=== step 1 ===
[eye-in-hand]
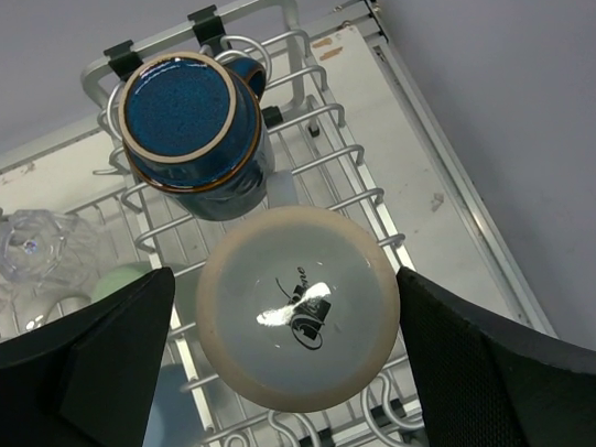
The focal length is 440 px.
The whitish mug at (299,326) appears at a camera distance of 0.144 meters.
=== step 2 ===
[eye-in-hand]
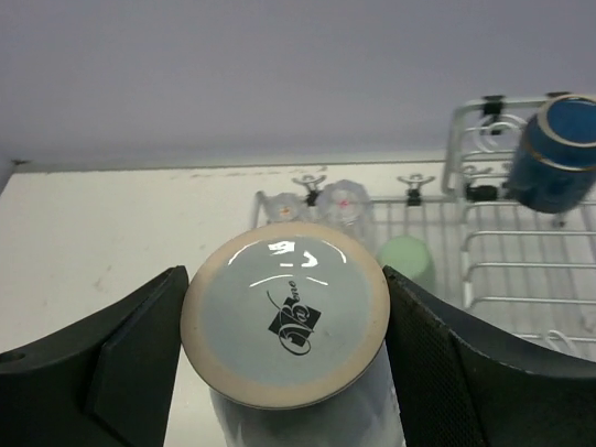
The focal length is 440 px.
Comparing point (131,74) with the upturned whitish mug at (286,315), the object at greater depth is point (131,74).
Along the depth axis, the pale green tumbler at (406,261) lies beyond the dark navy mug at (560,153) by 0.152 meters.
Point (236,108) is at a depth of 0.701 meters.
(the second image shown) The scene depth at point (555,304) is 0.560 meters.
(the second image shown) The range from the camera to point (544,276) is 0.578 meters.
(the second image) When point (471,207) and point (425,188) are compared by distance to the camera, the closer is point (471,207).
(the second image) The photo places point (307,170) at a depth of 0.744 meters.
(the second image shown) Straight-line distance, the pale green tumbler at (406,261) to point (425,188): 0.258 meters.
